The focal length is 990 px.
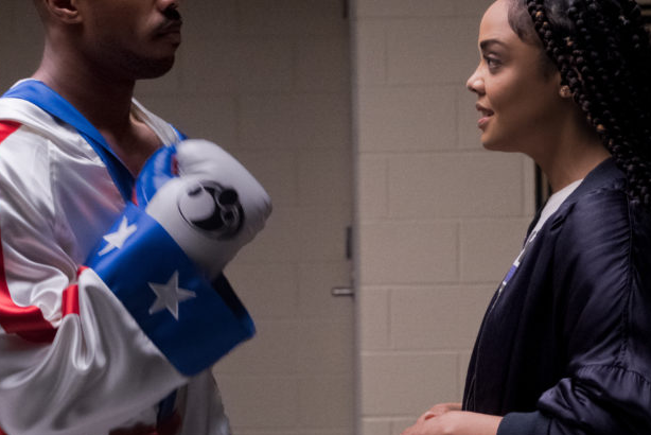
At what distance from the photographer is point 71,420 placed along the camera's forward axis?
41.8 inches

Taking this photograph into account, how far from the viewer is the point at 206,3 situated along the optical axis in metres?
3.74

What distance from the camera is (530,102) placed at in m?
1.26

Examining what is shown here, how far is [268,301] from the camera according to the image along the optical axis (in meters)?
3.76

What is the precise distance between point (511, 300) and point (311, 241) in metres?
2.56

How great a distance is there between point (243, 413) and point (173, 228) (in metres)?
2.80

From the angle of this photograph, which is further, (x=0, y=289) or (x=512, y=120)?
(x=512, y=120)

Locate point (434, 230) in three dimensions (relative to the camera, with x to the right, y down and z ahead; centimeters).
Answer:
(33, 4, 297)

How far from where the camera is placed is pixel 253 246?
3.73 m

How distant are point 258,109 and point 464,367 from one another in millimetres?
1338

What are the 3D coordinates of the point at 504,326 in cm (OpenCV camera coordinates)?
(22, 13, 121)

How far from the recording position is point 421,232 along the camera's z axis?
9.76 ft

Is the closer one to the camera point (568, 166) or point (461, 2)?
point (568, 166)

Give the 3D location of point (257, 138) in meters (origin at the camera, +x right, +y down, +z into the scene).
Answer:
(-0.26, -0.30, 3.74)

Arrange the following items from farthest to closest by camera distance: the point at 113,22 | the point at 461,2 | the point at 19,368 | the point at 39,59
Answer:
the point at 39,59, the point at 461,2, the point at 113,22, the point at 19,368

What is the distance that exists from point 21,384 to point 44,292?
0.35ft

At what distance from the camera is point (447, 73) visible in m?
2.96

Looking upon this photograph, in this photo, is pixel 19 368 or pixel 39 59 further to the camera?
pixel 39 59

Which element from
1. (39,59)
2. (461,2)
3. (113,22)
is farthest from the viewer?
(39,59)

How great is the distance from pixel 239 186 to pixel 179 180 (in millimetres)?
69

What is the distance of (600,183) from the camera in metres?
1.19

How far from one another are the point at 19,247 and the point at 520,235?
82.0 inches

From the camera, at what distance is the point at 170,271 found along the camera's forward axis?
1.06 meters
